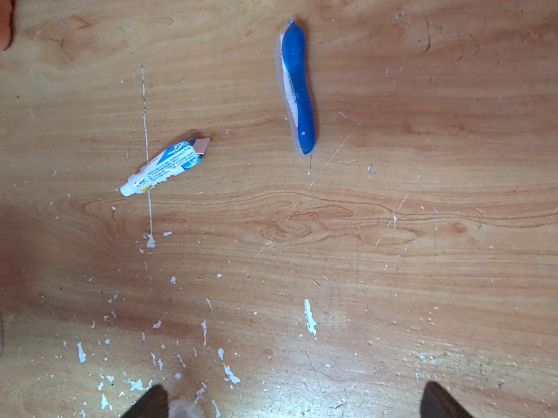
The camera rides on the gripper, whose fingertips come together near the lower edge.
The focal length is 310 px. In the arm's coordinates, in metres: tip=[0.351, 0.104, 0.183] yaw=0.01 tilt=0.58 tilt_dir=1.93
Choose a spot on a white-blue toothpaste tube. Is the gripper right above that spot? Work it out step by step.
White-blue toothpaste tube: at (165, 167)
Spot straight below the gripper: (341, 307)
Offset right in the image ≈ -0.158 m
Offset up in the image ≈ 0.115 m
Image right, in the arm's axes = (cos(yaw), sin(yaw)) = (cos(0.01), sin(0.01)) = (1.000, 0.010)
Image up, in the arm's axes = (-sin(yaw), cos(yaw)) = (-0.010, 1.000)
Move = offset right × image right + offset up × image up = -0.158 × (1.000, 0.010) + 0.115 × (-0.010, 1.000) = (-0.159, 0.113) m
Goal = tip + move = (0.351, 0.104) + (-0.159, 0.113) = (0.192, 0.217) m
Distance to move = √((-0.159)² + 0.113²) = 0.195 m
Lined up (within 0.02 m)? 0.195 ≥ 0.02, so no
